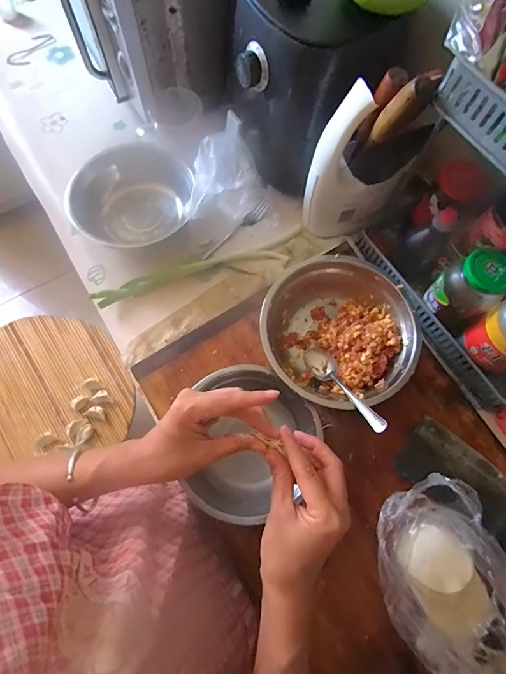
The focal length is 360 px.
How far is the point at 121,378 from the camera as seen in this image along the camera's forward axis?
3.385ft

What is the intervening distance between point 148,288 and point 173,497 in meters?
0.33

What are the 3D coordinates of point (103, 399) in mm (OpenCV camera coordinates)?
(-411, 173, 984)

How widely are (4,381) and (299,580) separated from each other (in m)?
1.04

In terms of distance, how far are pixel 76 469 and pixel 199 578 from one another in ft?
0.51

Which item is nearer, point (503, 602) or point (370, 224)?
point (503, 602)

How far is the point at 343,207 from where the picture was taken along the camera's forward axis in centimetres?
56.3

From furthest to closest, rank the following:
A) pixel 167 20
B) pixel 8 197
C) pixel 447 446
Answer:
1. pixel 8 197
2. pixel 167 20
3. pixel 447 446

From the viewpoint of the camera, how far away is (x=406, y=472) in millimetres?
475

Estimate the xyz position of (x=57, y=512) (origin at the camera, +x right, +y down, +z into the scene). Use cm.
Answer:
(-15.1, 13.5, 27.6)

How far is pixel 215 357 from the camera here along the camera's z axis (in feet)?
1.71

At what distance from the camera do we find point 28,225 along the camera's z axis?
1.49 m

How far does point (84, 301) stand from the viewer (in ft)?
4.56

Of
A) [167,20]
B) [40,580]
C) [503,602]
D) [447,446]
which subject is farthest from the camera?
[167,20]

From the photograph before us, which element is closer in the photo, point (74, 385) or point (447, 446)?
point (447, 446)

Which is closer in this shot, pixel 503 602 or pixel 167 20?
pixel 503 602

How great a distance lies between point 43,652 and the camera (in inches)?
7.31

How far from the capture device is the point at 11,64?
0.76 metres

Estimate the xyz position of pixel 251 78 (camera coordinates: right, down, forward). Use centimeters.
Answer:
(-0.2, -35.1, 48.5)

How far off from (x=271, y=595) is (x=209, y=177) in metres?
0.52

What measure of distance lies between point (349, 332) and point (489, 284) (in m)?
0.18

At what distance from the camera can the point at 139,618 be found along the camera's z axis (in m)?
0.23

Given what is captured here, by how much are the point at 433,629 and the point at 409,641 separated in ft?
0.10
